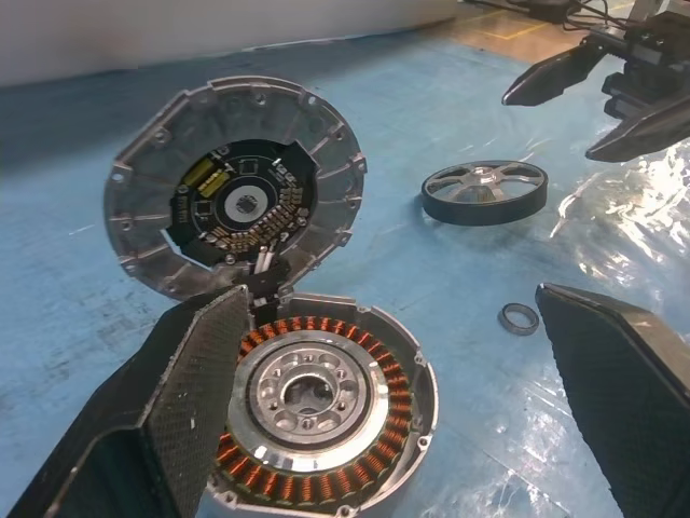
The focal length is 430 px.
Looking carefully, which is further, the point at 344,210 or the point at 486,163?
the point at 486,163

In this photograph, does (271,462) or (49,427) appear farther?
(49,427)

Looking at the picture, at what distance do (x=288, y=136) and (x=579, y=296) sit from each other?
0.096 m

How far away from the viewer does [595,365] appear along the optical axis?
79 mm

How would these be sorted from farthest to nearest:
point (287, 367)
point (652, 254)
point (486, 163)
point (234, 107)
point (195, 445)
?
point (486, 163) > point (652, 254) > point (287, 367) > point (234, 107) > point (195, 445)

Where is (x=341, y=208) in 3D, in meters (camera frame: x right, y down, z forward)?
(-0.001, -0.019, 0.160)

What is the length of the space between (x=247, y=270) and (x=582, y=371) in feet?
0.368

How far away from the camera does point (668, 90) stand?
0.242m

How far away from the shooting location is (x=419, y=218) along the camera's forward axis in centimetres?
32.1

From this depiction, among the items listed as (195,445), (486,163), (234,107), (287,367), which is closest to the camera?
(195,445)

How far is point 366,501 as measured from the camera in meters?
0.132

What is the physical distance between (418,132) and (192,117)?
0.377 metres

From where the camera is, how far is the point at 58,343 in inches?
8.16

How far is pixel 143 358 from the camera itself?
6.9 centimetres

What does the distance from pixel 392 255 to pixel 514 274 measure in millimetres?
79

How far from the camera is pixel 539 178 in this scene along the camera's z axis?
1.061 feet

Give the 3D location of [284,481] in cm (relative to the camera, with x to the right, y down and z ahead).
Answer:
(-1.8, 6.7, 12.7)

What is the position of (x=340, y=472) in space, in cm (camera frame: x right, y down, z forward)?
(-0.1, 6.5, 13.1)

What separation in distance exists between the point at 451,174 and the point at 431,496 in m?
0.252

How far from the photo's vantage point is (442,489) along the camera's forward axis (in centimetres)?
16.6

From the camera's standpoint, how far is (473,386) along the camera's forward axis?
205 millimetres

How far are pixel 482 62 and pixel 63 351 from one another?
2.398 ft
